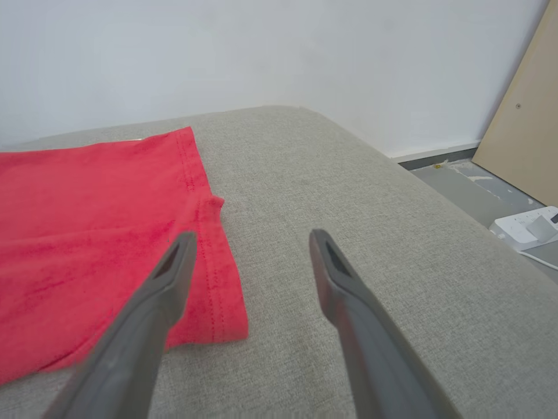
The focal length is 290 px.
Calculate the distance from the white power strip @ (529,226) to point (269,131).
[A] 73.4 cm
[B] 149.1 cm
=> A
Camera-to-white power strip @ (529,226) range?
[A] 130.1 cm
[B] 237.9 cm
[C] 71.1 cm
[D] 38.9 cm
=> C
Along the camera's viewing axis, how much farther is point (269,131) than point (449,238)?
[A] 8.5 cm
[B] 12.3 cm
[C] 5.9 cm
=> B
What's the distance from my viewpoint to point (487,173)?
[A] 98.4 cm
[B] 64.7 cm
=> A
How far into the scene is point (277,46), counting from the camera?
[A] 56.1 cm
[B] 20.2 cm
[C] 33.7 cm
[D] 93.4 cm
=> A
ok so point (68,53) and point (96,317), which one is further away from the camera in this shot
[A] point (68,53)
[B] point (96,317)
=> A
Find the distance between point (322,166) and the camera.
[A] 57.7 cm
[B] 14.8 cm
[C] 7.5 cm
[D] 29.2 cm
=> D
